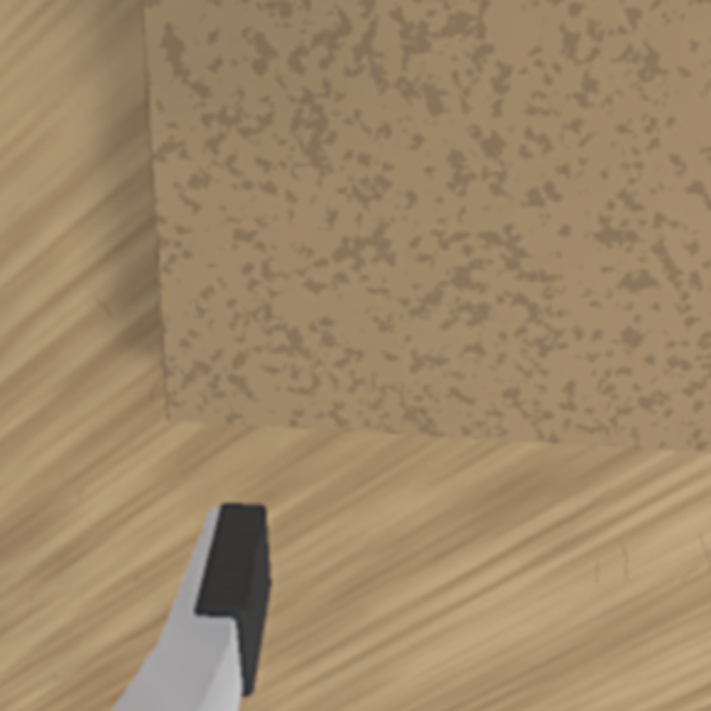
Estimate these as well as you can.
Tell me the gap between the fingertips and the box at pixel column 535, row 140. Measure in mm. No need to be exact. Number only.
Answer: 97
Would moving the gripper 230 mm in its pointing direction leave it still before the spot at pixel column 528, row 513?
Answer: Nope
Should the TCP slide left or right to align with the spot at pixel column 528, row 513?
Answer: right
